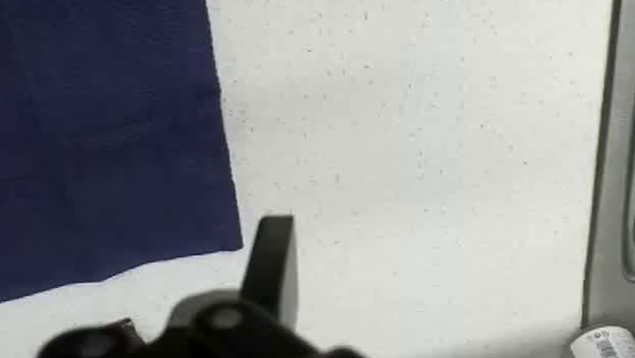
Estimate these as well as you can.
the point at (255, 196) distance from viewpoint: 22.5 inches
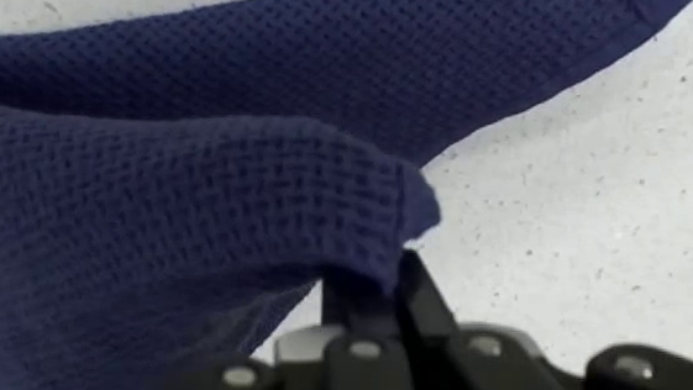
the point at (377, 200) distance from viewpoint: 6.4 inches
